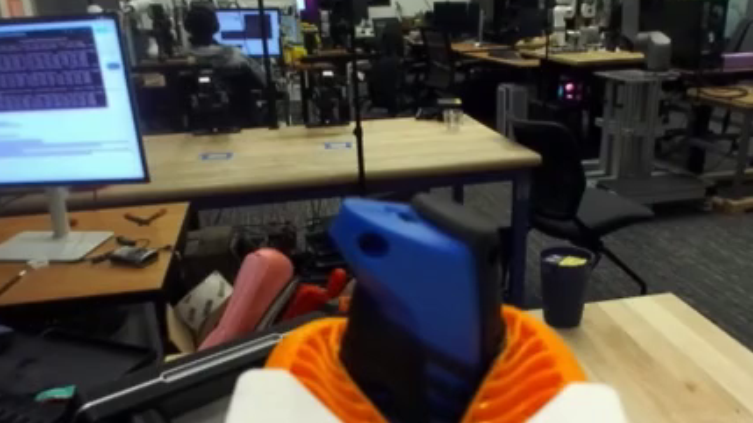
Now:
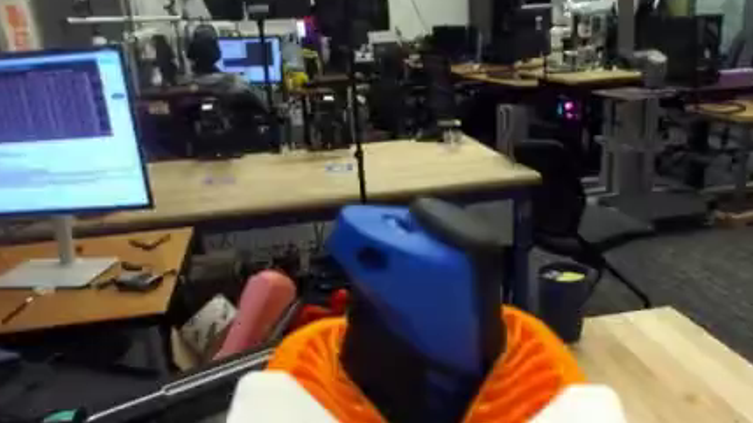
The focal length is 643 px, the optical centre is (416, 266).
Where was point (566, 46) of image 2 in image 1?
[568, 26]
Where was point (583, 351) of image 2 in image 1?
[584, 336]
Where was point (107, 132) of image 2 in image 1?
[102, 103]
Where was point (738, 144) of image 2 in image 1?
[738, 130]
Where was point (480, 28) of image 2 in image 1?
[481, 6]
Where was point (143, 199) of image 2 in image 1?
[138, 172]
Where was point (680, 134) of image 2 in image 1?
[681, 118]
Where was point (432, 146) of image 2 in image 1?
[432, 125]
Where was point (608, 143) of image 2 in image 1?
[608, 125]
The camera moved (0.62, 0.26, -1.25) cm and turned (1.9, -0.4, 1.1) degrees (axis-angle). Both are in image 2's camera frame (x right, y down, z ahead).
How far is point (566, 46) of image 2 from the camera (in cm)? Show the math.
Match in image 1: (568, 26)
Lens distortion: small
Corrected for the turn = (568, 26) rotated by (-1.9, 0.4, -1.1) degrees = (567, 47)
Disparity in x = 567 - 566 = 1 px, too small to triangulate
Depth ≈ 518.1 cm
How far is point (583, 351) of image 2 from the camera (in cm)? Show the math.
Match in image 1: (584, 336)
Lens distortion: small
Corrected for the turn = (584, 336) rotated by (-1.9, 0.4, -1.1) degrees = (591, 355)
Disparity in x = 591 - 583 = 8 px, too small to triangulate
Depth ≈ 91.0 cm
